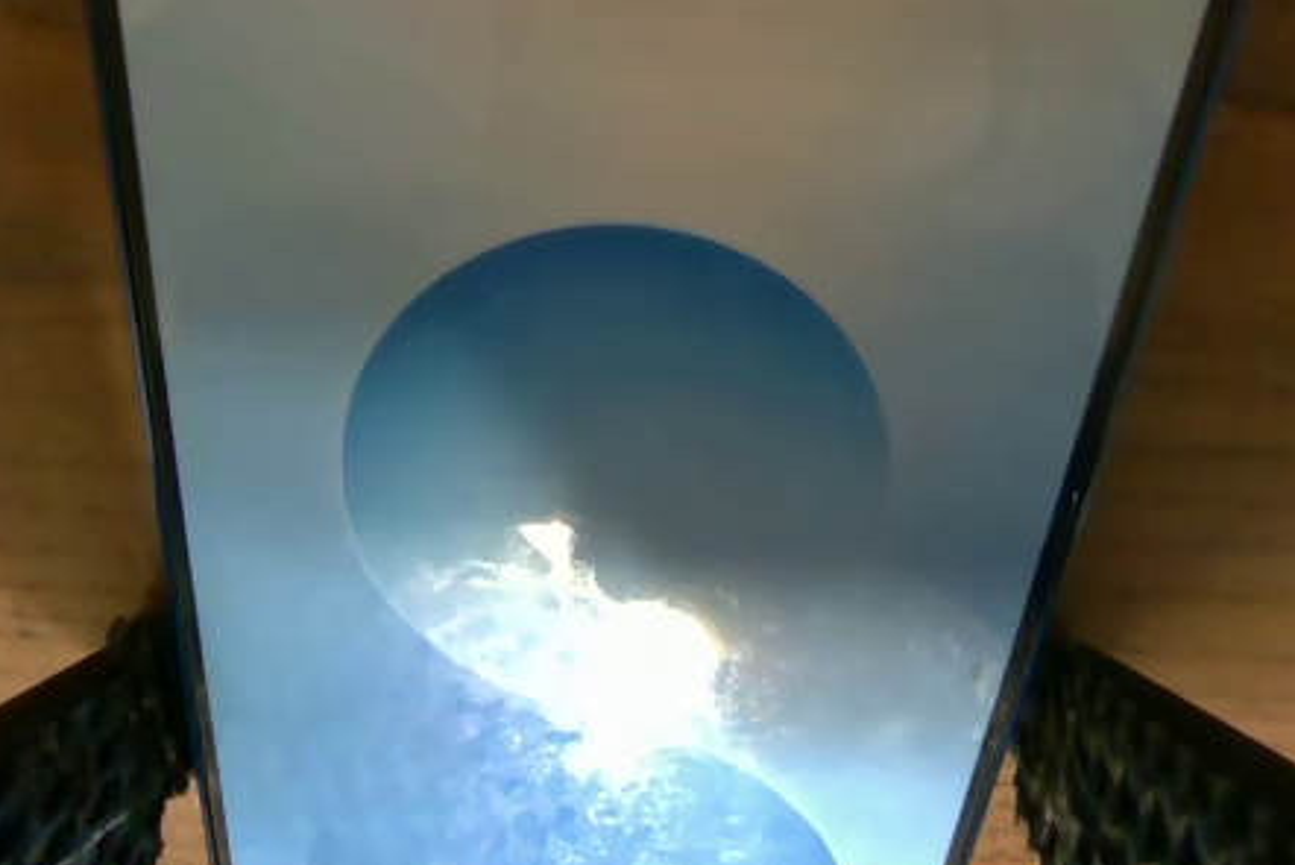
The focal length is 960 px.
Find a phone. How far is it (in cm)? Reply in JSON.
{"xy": [651, 136], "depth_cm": 6.5}
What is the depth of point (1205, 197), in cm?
7.4
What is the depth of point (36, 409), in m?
0.082
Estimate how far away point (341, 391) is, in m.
0.073
